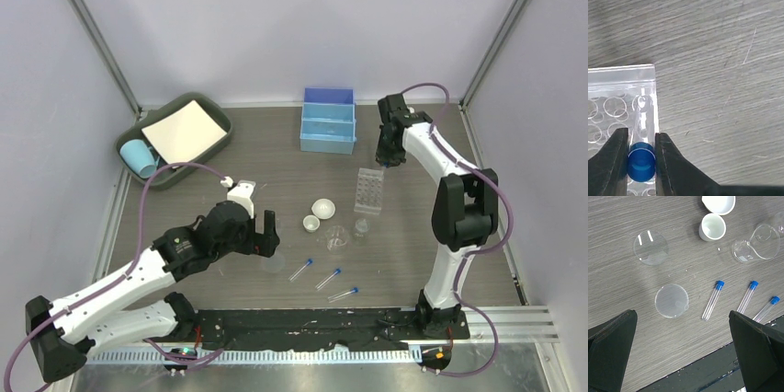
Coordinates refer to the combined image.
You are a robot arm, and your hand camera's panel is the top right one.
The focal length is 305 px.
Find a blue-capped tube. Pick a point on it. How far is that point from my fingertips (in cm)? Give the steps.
Where the fingertips would meet: at (640, 140), depth ≈ 14.9 cm
Blue-capped tube: at (642, 162), depth ≈ 13.4 cm
Forward = object depth − fingertip depth = 13.4 − 14.9 = -1.5 cm
Right of the fingertips ≈ 0.1 cm
Down from the fingertips ≈ 0.8 cm
Straight-line distance = √(forward² + right² + down²) = √((-1.5)² + 0.1² + 0.8²) = 1.7 cm
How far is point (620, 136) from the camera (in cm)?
13.5
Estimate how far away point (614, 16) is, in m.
0.210
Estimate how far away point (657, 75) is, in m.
0.226
